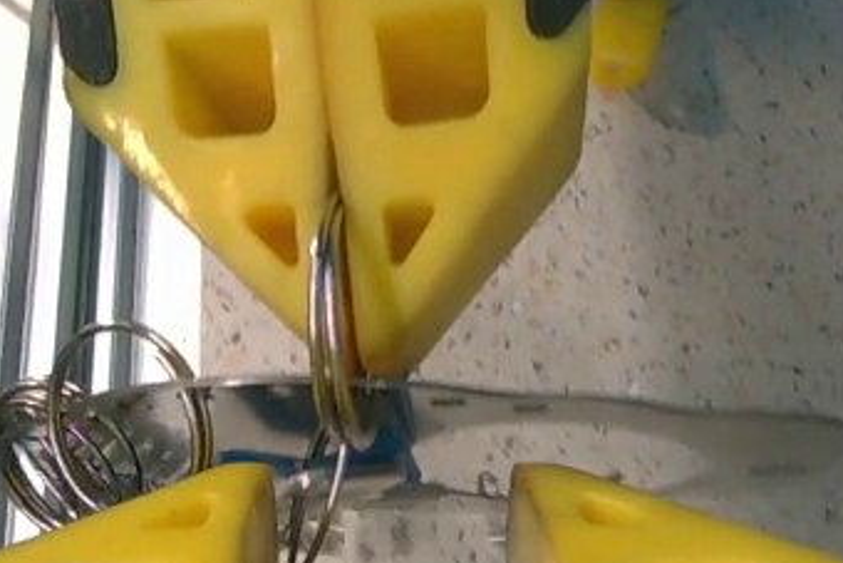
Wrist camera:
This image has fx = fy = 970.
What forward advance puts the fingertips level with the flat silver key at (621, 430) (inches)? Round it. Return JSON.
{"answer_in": 6}

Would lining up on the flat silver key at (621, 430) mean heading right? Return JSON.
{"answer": true}

